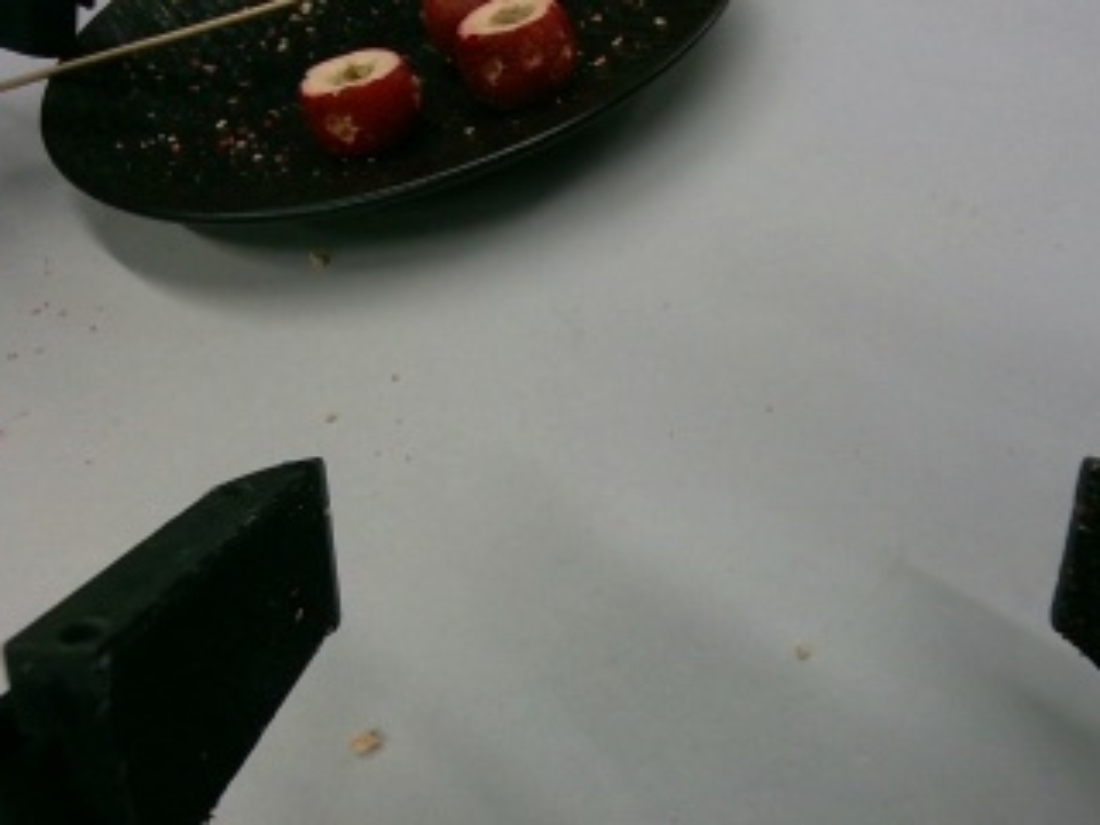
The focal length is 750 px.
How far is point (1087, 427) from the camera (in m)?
0.129
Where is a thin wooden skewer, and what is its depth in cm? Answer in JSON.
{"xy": [1, 87], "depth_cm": 26.8}
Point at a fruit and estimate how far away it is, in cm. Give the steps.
Location: (359, 87)
Edge pixels: (310, 127), (414, 75)
Size in the image = √((414 - 310)² + (127 - 75)²) = 116 px
Real size ≈ 2.9 cm
Depth = focal length · real size / size in the image = 750 · 2.9 / 116 = 18.8 cm
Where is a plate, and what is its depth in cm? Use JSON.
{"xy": [177, 139], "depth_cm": 20.6}
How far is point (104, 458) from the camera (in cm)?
15.9
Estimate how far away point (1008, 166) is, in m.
0.171
